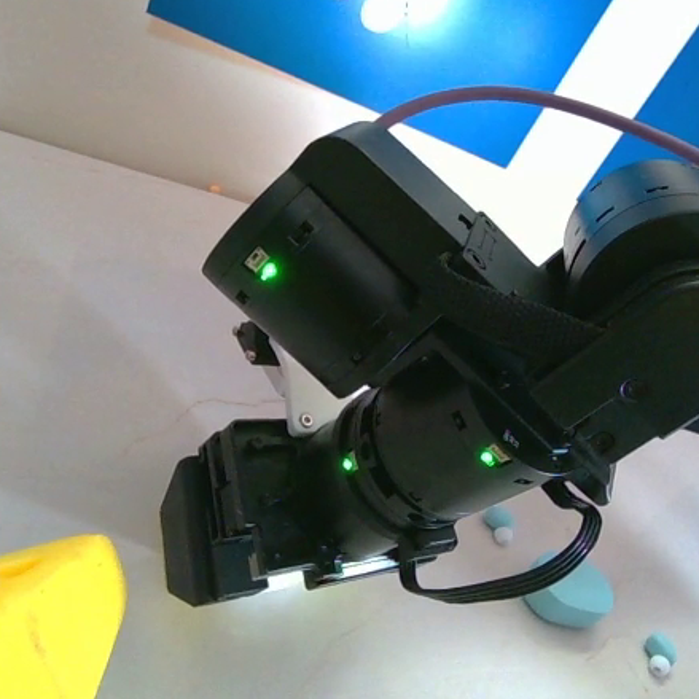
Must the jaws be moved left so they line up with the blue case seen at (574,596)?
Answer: no
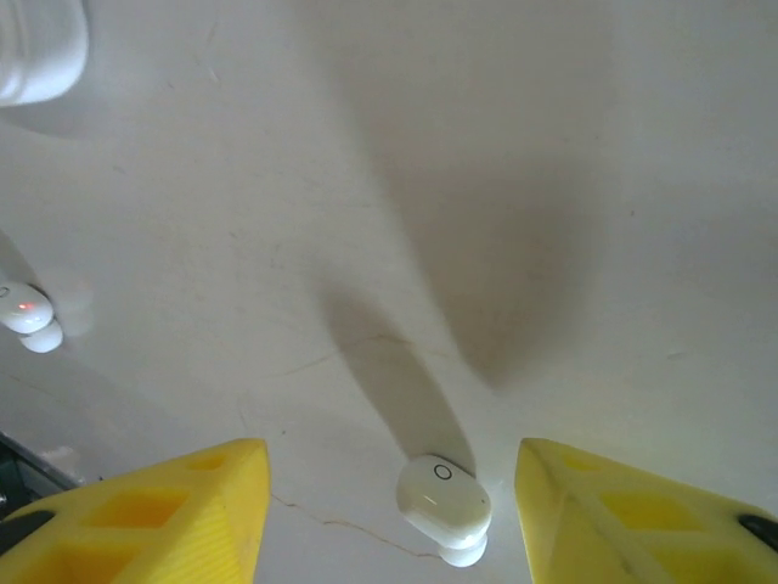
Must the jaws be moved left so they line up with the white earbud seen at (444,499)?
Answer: no
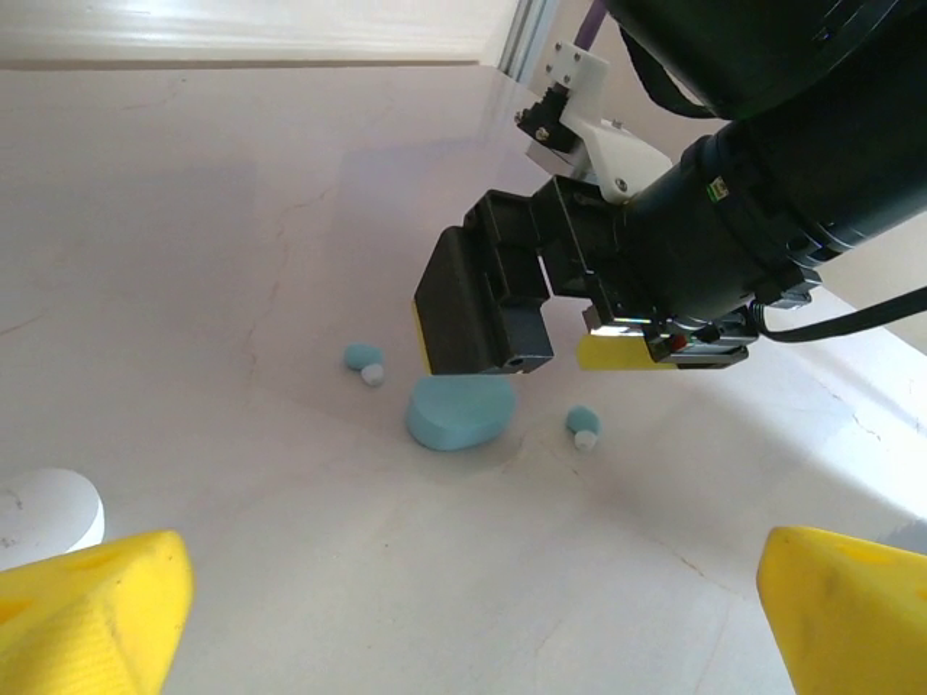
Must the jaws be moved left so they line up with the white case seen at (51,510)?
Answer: yes
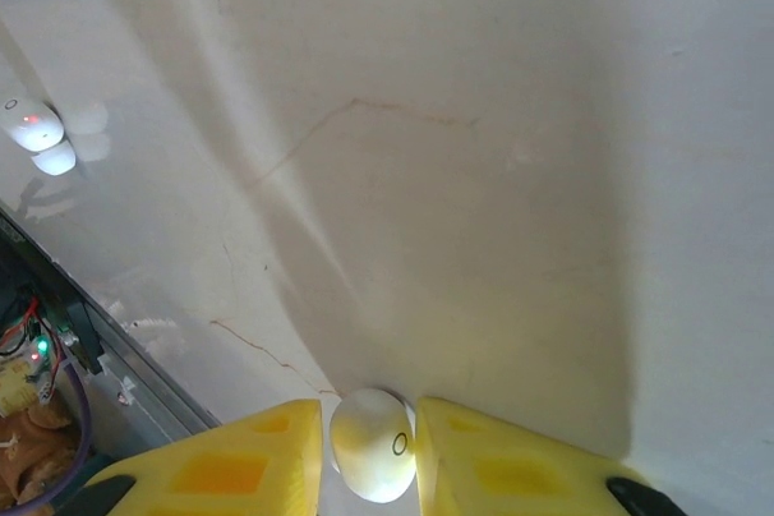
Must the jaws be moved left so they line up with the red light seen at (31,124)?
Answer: yes
